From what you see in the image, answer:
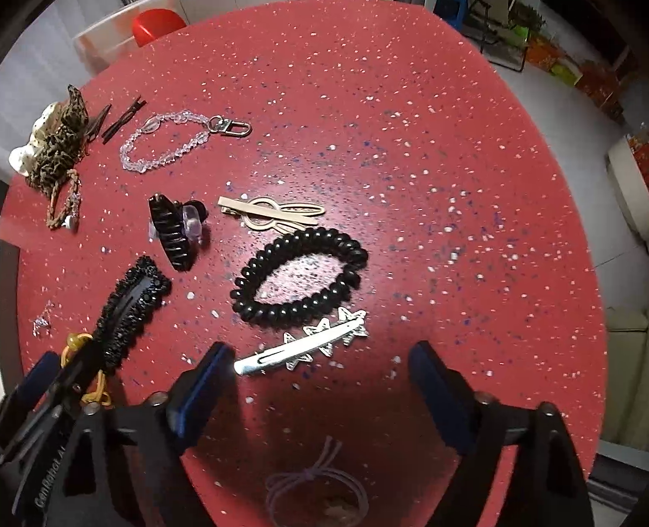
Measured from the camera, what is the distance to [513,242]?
13.3 cm

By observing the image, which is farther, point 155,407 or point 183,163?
point 183,163

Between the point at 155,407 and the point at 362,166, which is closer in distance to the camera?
the point at 155,407

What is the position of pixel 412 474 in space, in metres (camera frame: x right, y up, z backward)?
(0.050, -0.116, -0.101)

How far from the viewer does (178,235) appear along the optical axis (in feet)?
0.374

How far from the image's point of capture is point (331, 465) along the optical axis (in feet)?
0.329

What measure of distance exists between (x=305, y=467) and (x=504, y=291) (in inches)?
5.88

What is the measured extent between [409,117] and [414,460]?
0.705 feet

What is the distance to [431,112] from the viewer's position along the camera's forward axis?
0.513 ft

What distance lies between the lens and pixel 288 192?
13.8cm

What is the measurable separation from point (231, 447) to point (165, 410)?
2.69 inches

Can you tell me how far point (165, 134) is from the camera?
0.495 feet

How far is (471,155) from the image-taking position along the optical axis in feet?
0.485

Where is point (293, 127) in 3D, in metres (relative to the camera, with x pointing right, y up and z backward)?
(-0.020, 0.088, -0.149)

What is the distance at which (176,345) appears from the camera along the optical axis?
0.117m

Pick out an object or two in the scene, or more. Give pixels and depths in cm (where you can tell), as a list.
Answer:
- silver star clip [309, 347]: 11.2 cm
- lilac hair tie [318, 494]
- beige clip [272, 211]: 13.1 cm
- black spiral hair tie [301, 279]

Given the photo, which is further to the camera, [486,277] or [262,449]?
[486,277]

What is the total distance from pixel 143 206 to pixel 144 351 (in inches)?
3.61
